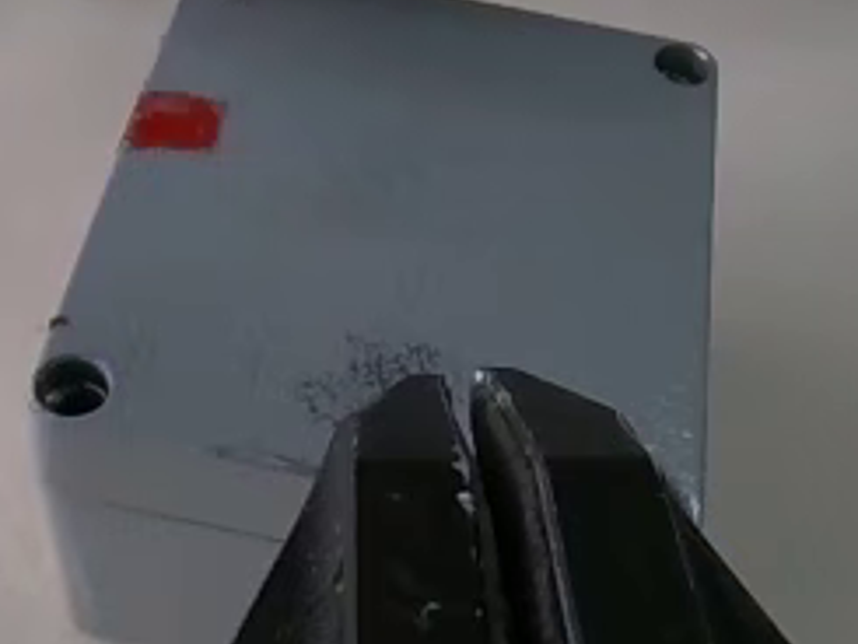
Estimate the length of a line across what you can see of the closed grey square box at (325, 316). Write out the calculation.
Real size: about 7.2 cm
Opposite edges: (60, 308), (708, 329)
Size in the image = sqrt((708 - 60)^2 + (329 - 308)^2) = 648 px
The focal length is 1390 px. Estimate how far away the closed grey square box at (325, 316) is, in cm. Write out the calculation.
Distance from the camera = focal length * real size / size in the image = 1390 * 7.2 / 648 = 15.4 cm
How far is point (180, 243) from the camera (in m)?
0.156
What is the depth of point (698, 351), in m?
0.152
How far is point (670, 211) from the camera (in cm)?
16.4
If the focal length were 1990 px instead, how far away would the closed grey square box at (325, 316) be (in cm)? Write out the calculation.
Distance from the camera = focal length * real size / size in the image = 1990 * 7.2 / 648 = 22.1 cm
